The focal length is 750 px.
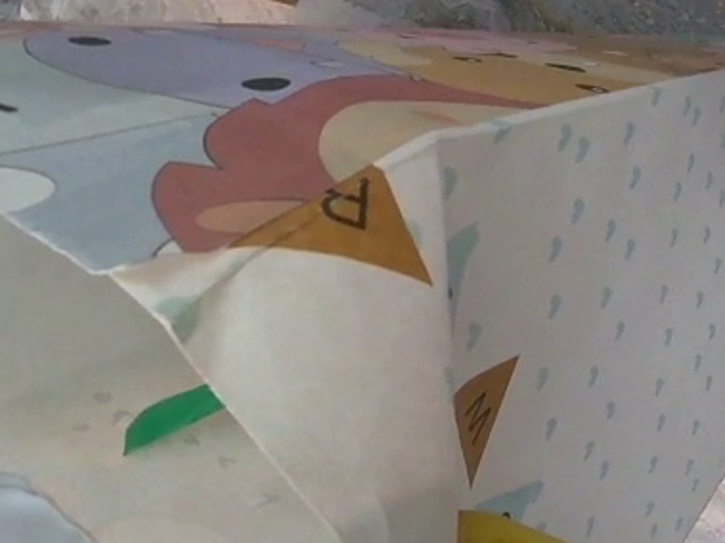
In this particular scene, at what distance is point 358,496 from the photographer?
64 mm

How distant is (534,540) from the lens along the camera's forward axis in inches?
3.15

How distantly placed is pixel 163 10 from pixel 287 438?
470 mm

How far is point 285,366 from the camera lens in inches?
2.43

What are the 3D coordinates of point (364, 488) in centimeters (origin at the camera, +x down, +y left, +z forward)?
(1.9, 0.0, 6.5)

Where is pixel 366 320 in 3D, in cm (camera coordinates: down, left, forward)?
(0.4, -0.1, 6.9)

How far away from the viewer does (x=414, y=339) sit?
0.243 feet

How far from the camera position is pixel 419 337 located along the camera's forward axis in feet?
0.25

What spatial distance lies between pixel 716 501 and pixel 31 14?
54.2cm

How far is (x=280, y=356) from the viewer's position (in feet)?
0.20

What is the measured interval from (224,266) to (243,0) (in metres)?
0.41

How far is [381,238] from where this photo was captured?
2.88 inches

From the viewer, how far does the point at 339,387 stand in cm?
6.5

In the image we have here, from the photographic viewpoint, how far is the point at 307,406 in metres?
0.06

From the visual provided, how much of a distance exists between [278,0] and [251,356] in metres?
0.38

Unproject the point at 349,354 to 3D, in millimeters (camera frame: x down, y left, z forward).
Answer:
(7, 1, 67)
